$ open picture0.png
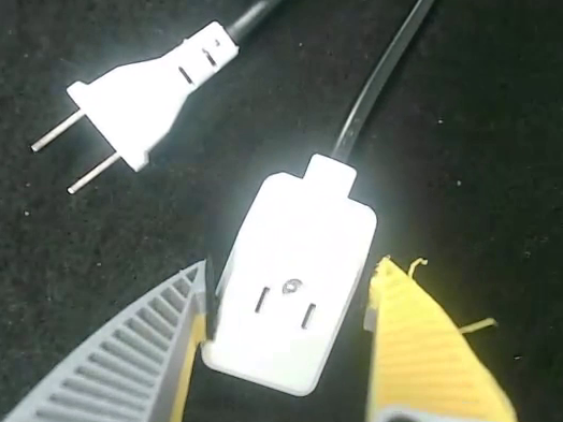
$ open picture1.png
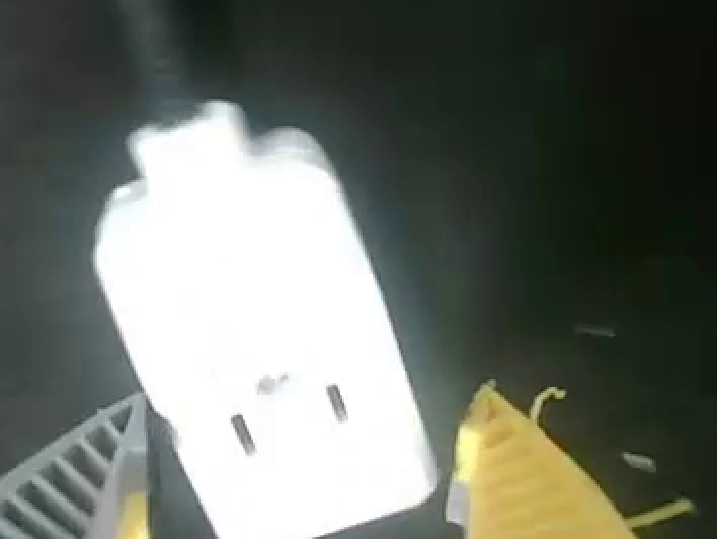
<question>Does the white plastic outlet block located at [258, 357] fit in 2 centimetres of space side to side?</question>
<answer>no</answer>
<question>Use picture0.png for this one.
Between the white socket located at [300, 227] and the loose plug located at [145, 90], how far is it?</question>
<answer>The 3D distance between the loose plug located at [145, 90] and the white socket located at [300, 227] comes to 5.0 centimetres.</answer>
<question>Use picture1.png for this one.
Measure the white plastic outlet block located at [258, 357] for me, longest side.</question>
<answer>The span of the white plastic outlet block located at [258, 357] along its longest direction is 5.8 centimetres.</answer>
